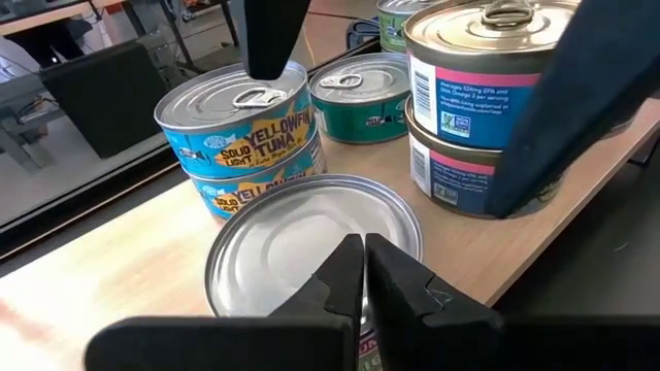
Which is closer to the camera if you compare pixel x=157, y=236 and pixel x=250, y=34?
pixel x=250, y=34
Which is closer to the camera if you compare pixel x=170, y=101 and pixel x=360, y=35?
pixel x=170, y=101
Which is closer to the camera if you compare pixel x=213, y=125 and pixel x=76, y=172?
pixel x=213, y=125
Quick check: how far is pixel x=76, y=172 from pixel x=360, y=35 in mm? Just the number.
2402
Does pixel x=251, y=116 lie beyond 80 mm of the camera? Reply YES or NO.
YES
